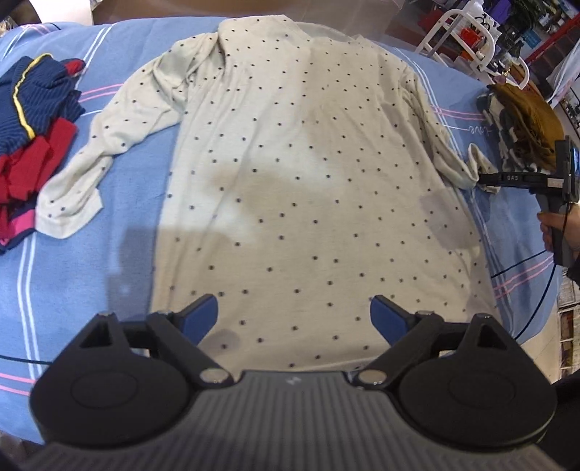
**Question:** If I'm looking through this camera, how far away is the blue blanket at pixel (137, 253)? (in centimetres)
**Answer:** Approximately 22.2 cm

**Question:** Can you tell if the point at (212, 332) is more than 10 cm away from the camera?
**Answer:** Yes

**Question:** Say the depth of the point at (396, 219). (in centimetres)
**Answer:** Approximately 30.8 cm

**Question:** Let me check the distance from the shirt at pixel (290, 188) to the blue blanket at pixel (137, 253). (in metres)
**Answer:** Approximately 0.170 m

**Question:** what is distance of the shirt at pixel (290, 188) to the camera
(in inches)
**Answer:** Approximately 11.2 in

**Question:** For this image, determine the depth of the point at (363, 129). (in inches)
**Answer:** Approximately 13.5 in

